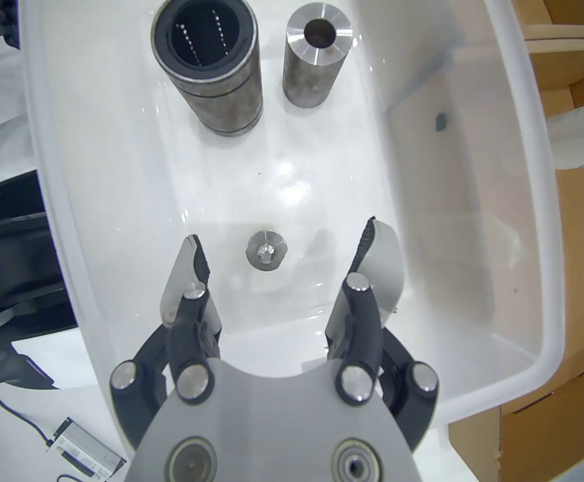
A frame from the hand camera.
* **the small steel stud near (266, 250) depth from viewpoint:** 4.9 inches
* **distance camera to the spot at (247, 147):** 6.8 inches
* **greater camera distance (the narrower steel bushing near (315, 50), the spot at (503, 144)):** the narrower steel bushing near (315, 50)
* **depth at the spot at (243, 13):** 3.8 inches
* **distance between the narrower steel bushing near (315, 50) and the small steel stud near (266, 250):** 4.6 inches
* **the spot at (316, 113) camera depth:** 6.7 inches
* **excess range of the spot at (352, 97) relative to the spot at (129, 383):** 4.1 inches
